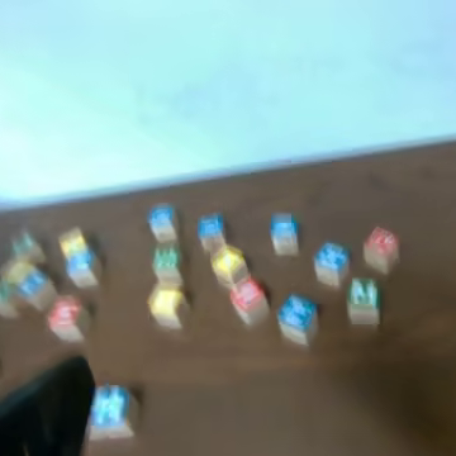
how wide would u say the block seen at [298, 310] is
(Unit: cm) 4.2cm.
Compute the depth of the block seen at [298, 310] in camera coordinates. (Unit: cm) 42.4cm.
